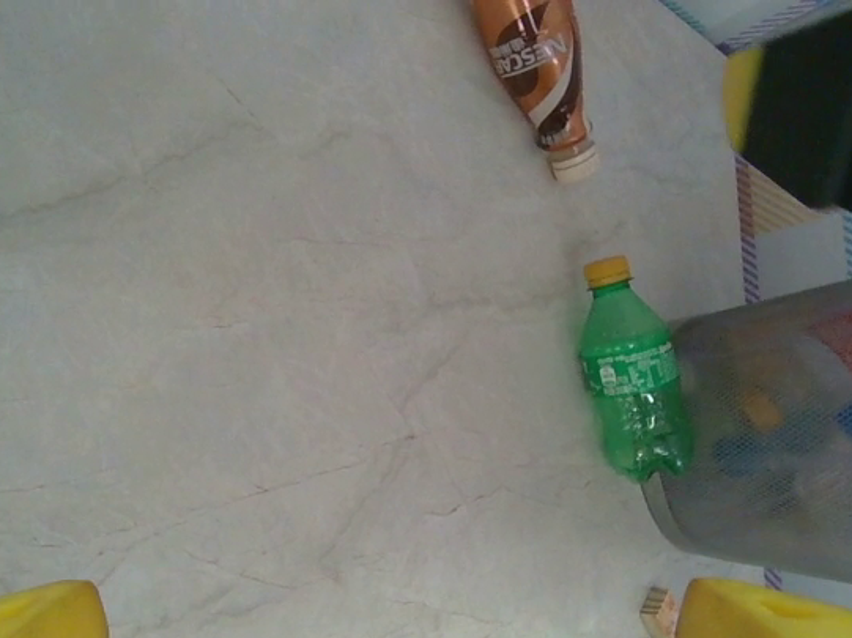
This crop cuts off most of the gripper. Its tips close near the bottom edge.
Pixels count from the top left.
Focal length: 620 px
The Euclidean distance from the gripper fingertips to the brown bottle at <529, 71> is 0.40 meters.
